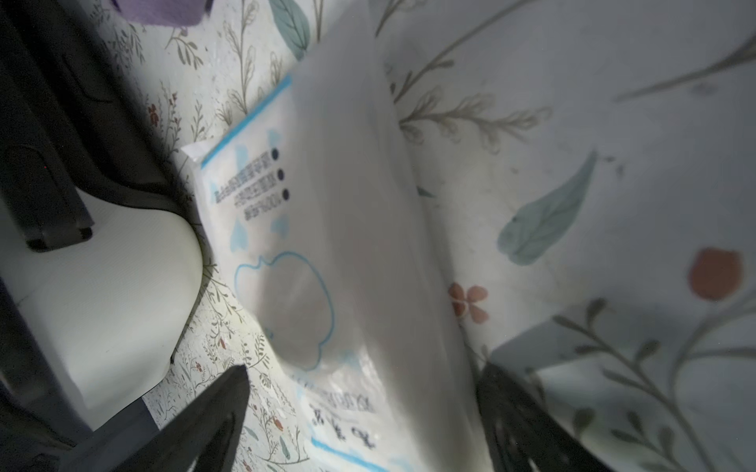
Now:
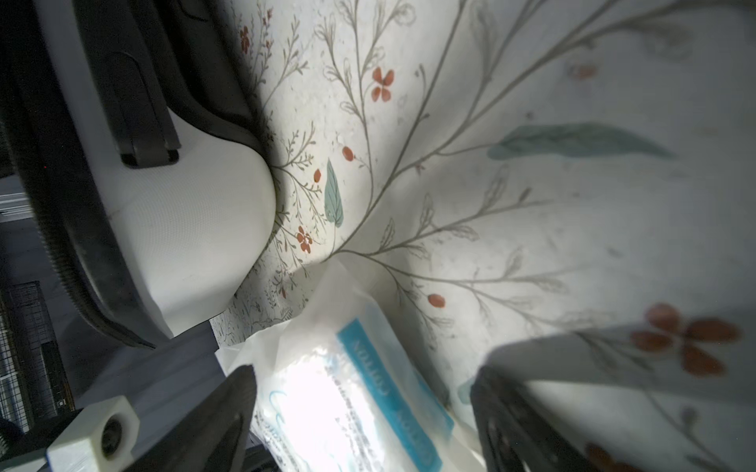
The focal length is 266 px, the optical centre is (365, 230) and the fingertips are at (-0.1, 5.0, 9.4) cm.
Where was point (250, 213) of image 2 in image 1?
[175, 273]
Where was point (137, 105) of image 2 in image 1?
[42, 192]
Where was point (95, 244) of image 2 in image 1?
[4, 334]
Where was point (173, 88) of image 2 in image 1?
[81, 170]
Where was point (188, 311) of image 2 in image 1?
[116, 388]
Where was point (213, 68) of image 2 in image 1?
[122, 144]
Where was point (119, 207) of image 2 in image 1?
[27, 293]
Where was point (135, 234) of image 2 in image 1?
[47, 314]
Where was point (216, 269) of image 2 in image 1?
[143, 335]
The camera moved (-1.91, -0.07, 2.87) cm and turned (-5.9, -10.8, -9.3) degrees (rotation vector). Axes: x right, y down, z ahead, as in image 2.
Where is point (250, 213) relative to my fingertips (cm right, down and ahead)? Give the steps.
Match in image 1: (175, 273)
Lens distortion: small
With the camera's turn undone = (175, 273) rotated by (5.9, 10.8, 9.3) degrees = (241, 218)
Shift in x = 241 - 250 = -9 px, too small to triangulate
Estimated depth ~ 15.9 cm
Right of the camera = (x - centre x) * depth / focal length = (250 - 365) * 15.9 / 266 = -6.9 cm
Down from the camera = (y - centre y) * depth / focal length = (213 - 230) * 15.9 / 266 = -1.0 cm
Offset = (right, down, depth) - fingertips = (-6.9, -1.0, 15.9) - (-0.1, 5.0, 9.4) = (-6.8, -6.0, 6.5) cm
Is that point where the fingertips would close? no
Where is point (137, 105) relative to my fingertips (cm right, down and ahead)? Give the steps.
Match in image 1: (42, 192)
Lens distortion: small, but non-square pixels can throw off triangulation
Estimated depth ~ 11.8 cm
Right of the camera ~ -10.1 cm
Down from the camera ~ -5.2 cm
Offset = (right, down, depth) - fingertips = (-10.1, -5.2, 11.8) - (-0.1, 5.0, 9.4) = (-10.0, -10.2, 2.4) cm
Is that point where the fingertips would close? no
